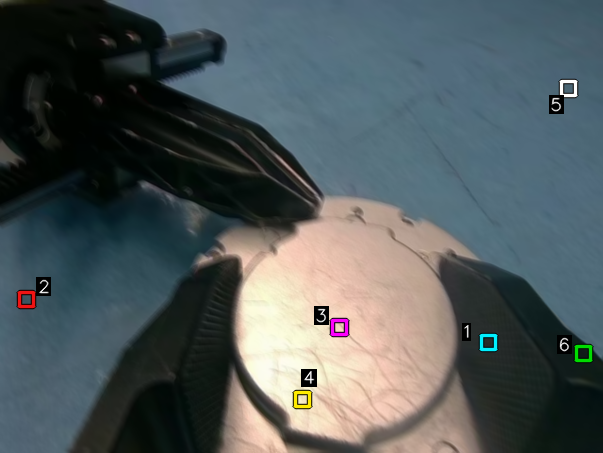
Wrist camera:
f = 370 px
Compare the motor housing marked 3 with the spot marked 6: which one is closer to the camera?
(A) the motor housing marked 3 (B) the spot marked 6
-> B
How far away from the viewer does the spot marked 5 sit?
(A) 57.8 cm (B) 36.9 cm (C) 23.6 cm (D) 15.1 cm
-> C
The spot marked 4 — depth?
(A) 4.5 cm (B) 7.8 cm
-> B
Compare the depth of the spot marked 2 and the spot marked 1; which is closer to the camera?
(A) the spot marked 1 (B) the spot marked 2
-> A
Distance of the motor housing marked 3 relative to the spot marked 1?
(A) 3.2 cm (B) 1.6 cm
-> A
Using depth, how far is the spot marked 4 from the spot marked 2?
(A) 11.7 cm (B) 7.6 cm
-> A
